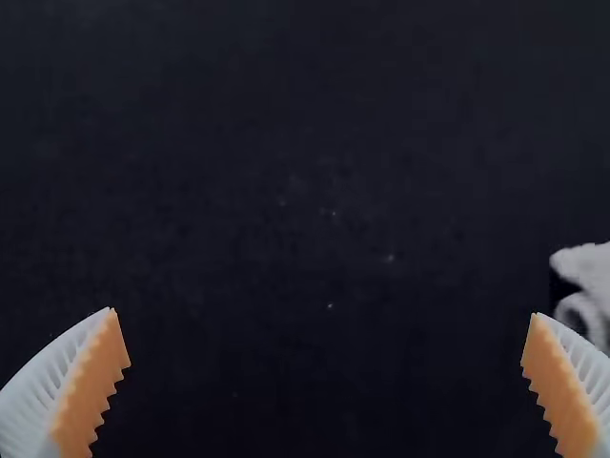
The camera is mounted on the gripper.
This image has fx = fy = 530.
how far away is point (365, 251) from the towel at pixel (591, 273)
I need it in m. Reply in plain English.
They're about 0.119 m apart.
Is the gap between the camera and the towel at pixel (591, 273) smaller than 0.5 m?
Yes.
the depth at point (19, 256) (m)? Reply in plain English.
The depth is 0.220 m.
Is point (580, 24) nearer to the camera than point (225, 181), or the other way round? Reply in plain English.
Going with point (225, 181).
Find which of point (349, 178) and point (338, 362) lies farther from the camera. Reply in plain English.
Looks like point (349, 178).
